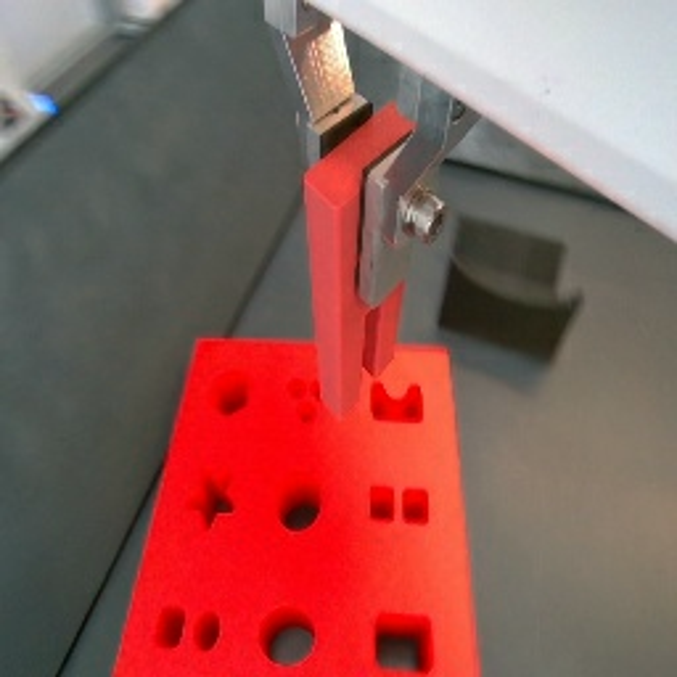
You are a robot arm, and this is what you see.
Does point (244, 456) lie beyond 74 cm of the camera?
no

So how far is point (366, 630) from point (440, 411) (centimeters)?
14.1 cm

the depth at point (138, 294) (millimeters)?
384 mm

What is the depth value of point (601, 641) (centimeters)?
30.5 cm

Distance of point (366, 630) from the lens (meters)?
0.268 m

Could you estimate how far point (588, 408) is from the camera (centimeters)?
39.7 cm

